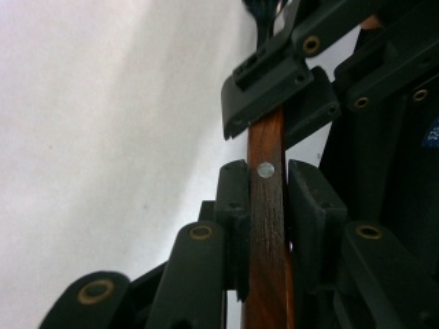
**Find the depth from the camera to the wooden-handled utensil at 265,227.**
approx. 8.3 cm

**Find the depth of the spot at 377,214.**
approx. 22.7 cm

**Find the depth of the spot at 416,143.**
approx. 22.7 cm

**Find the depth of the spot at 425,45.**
approx. 9.0 cm

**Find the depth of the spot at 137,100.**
approx. 16.5 cm

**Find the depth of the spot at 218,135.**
approx. 17.1 cm

